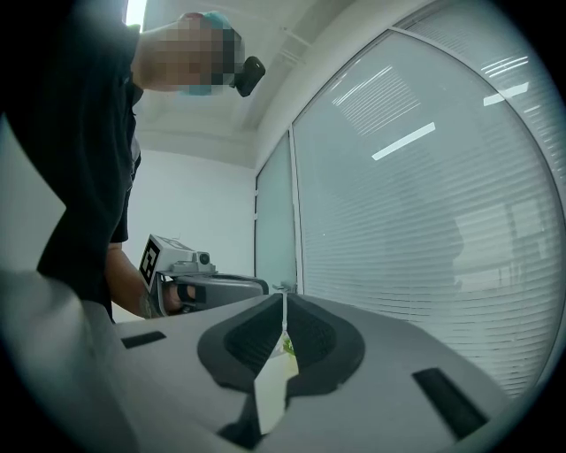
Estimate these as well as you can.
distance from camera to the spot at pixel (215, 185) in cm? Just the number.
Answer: 159
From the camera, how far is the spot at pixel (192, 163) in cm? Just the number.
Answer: 151
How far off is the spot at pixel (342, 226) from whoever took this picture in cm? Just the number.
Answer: 58
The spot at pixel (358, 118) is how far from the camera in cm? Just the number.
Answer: 51
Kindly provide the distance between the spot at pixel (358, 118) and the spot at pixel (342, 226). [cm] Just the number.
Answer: 55
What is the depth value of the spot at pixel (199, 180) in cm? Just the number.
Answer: 151
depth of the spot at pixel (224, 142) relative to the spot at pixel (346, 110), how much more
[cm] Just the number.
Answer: 135
